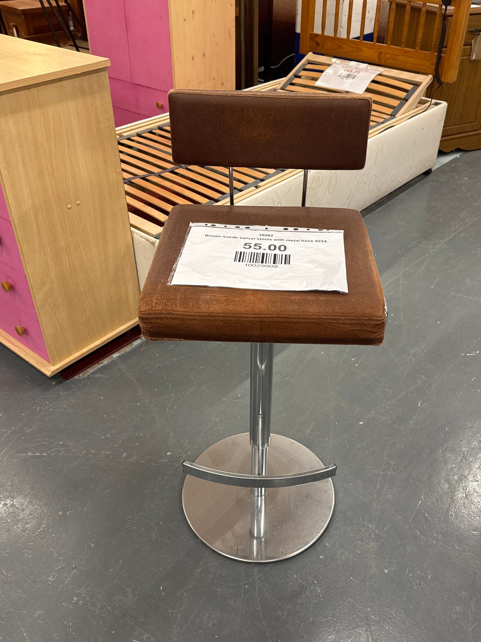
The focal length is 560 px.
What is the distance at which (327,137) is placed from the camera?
131cm

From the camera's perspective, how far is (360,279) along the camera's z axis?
1.12m

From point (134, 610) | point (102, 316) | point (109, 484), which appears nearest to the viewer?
point (134, 610)

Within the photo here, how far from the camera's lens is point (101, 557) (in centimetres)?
147

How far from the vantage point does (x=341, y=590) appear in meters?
1.40

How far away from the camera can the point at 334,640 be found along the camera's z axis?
1.30m

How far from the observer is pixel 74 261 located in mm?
1860

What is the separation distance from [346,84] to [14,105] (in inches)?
85.7

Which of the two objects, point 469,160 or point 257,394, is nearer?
point 257,394

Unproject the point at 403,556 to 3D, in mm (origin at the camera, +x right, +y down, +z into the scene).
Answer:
(429, 618, 1465)

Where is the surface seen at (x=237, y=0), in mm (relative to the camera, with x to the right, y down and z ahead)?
(-21, -2138, 3756)

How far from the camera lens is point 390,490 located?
1635mm

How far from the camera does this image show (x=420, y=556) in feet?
4.81

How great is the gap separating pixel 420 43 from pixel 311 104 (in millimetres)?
2573

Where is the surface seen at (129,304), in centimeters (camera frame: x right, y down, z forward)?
(-42, -6, 214)

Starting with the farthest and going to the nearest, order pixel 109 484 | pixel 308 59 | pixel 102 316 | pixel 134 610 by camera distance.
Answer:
pixel 308 59 > pixel 102 316 > pixel 109 484 > pixel 134 610

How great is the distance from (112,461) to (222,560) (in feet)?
1.54

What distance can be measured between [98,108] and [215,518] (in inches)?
49.2

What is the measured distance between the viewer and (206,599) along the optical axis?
1.38m

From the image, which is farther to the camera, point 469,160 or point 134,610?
point 469,160

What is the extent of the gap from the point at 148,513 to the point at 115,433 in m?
0.32

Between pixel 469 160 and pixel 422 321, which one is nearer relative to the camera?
pixel 422 321

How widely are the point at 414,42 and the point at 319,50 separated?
1.92 feet
